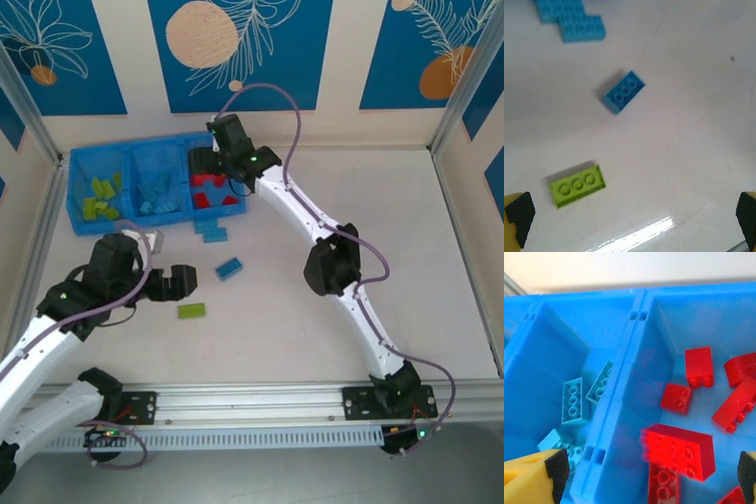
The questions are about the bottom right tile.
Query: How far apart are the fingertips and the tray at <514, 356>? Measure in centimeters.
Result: The gap between the jaw tips and the tray at <514, 356> is about 23 cm.
